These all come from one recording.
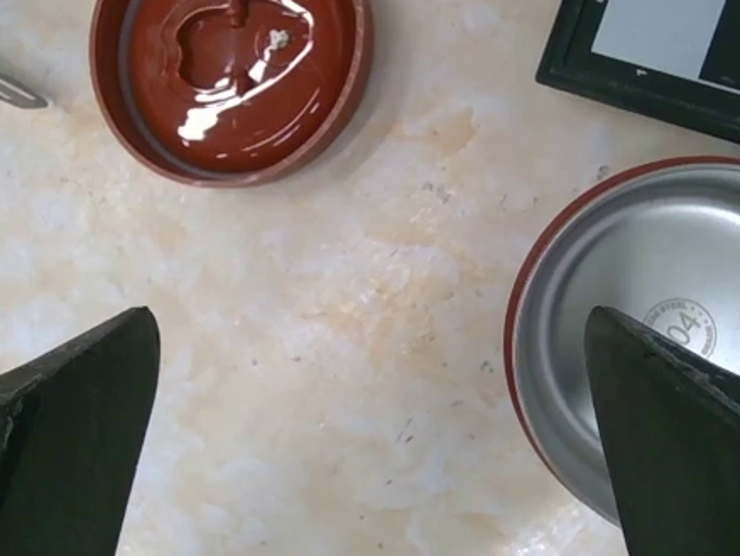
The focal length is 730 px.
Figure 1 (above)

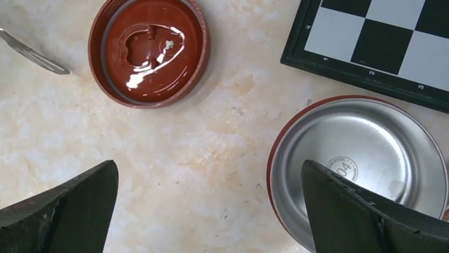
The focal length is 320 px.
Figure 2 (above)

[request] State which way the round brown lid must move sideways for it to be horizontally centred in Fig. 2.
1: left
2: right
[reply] 2
